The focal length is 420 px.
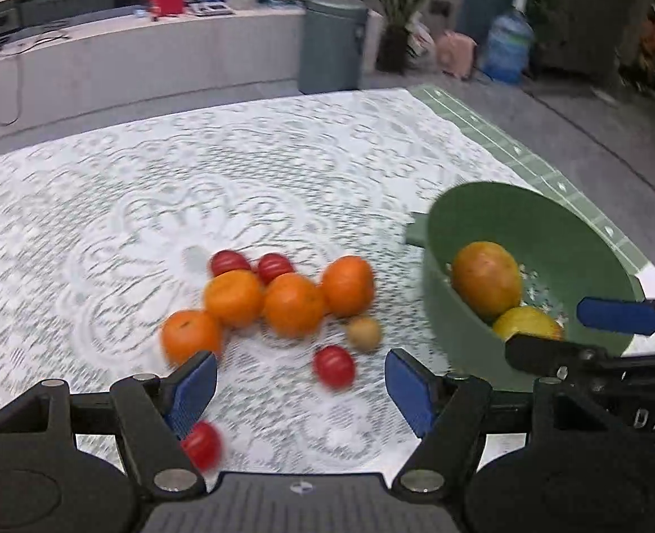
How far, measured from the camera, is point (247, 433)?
0.843 feet

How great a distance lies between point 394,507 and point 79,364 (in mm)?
288

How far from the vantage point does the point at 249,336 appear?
309 mm

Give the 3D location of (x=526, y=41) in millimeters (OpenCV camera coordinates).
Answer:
(1183, -1286, 1994)

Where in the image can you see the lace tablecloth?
(72, 231)

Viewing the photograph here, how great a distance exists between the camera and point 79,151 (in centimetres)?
45.3

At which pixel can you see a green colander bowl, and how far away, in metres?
(484, 214), 0.365 metres

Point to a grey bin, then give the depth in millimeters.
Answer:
(331, 42), 1414 millimeters

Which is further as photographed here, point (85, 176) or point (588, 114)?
point (588, 114)

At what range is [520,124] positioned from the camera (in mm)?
1763

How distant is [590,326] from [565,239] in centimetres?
18.4

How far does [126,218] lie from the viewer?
0.38 m

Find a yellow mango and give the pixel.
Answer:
[526,323]

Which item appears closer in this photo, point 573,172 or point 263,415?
point 263,415

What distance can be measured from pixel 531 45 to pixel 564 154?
904 mm

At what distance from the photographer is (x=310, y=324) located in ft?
0.97

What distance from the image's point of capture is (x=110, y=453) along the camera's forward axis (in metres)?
0.22

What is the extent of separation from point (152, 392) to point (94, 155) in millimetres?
455

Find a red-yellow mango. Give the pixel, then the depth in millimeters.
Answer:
(487, 274), 312 millimeters

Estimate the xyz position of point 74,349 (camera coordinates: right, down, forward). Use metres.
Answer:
(-0.191, 0.064, 0.274)

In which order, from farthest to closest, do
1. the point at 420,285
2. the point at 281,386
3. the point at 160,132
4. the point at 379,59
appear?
the point at 379,59 > the point at 160,132 > the point at 420,285 > the point at 281,386

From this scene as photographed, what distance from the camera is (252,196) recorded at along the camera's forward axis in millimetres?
427
